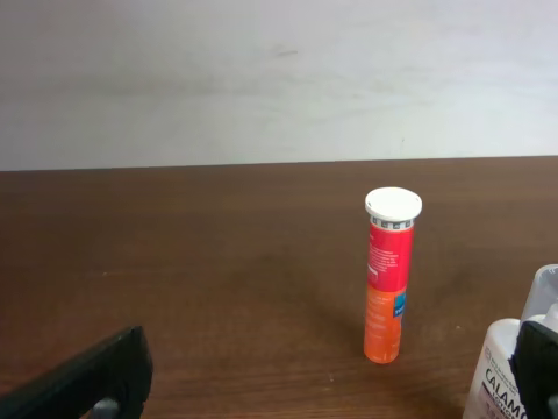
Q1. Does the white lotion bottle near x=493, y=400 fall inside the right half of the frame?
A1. yes

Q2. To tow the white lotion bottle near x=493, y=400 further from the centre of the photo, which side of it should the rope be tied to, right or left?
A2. right

